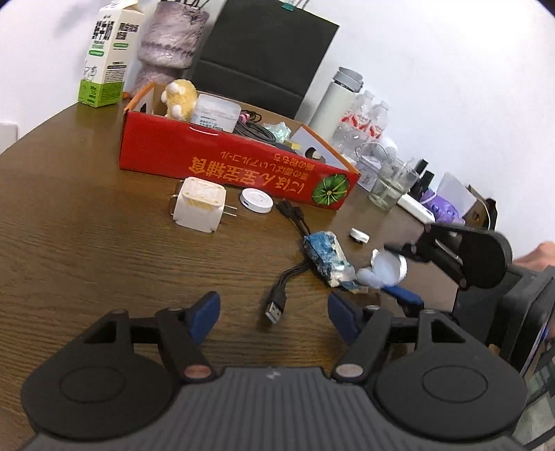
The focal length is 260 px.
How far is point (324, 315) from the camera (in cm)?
21.7
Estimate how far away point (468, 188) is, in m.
0.947
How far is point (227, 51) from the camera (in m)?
0.440
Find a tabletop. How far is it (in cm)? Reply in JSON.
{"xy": [87, 215], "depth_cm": 18.6}
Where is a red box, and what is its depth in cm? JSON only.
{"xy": [222, 156], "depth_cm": 28.2}
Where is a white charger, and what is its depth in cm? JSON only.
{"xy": [199, 205], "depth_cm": 21.8}
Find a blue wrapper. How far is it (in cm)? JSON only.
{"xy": [327, 258], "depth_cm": 24.9}
